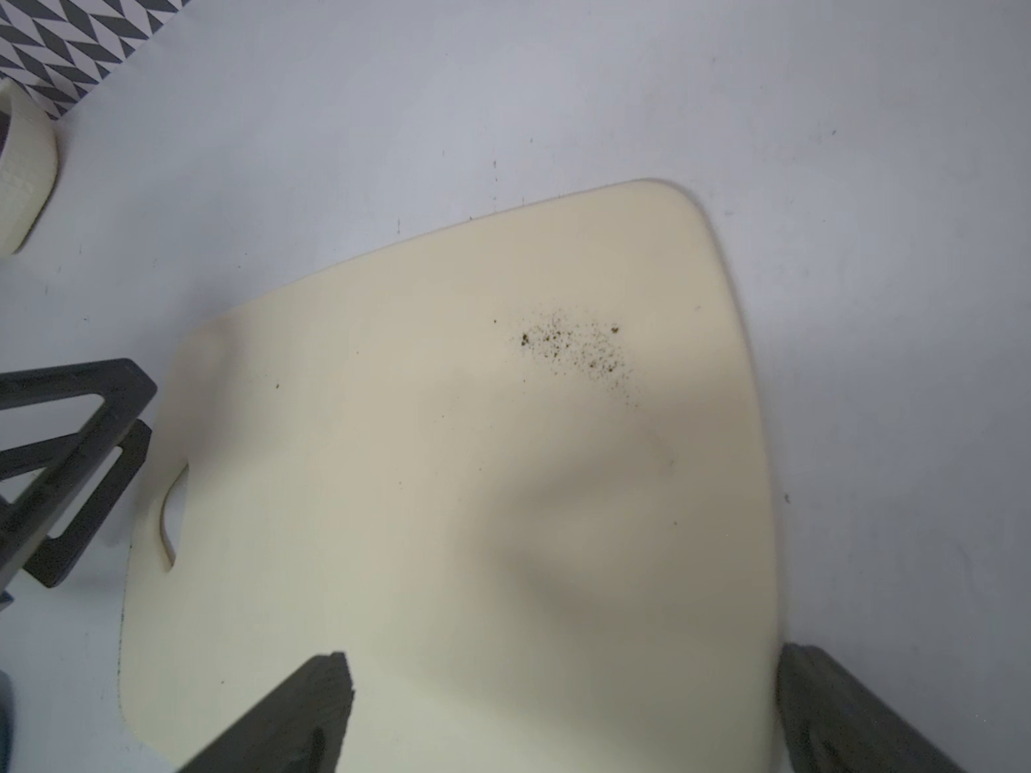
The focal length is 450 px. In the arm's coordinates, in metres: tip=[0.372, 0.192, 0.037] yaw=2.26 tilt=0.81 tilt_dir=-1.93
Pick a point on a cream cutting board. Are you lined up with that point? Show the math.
Cream cutting board: at (464, 431)
Going straight down, the gripper lands at: (564, 634)
Gap right in the image ≈ -0.034 m
Gap up in the image ≈ 0.051 m
Image right, in the arm's axes = (cos(yaw), sin(yaw)) = (cos(2.26), sin(2.26)) = (-0.636, 0.772)
Image up, in the arm's axes = (-sin(yaw), cos(yaw)) = (-0.772, -0.636)
Move = gap right × image right + gap up × image up = -0.034 × (-0.636, 0.772) + 0.051 × (-0.772, -0.636) = (-0.018, -0.059) m
New position = tip + move = (0.372, 0.192) + (-0.018, -0.059) = (0.354, 0.133) m
Distance to move = √((-0.018)² + (-0.059)²) = 0.062 m
Lined up (within 0.02 m)? 0.062 ≥ 0.02, so no
